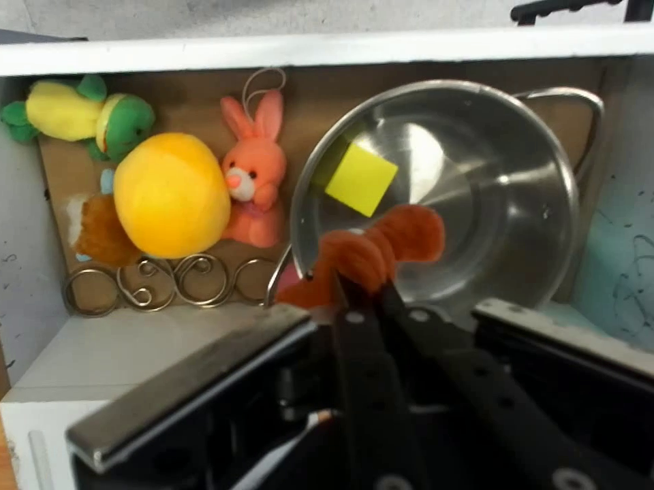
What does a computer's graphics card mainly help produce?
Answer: Images on the screen
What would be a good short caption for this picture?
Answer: Robot gripper above plush toys and a metal pot
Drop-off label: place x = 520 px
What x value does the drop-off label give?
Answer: 520 px
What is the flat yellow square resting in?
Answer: A shiny metal pot
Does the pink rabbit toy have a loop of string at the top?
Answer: Yes, there is a loop of string above its ears.
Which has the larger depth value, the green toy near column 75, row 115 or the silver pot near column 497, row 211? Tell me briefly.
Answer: The silver pot.
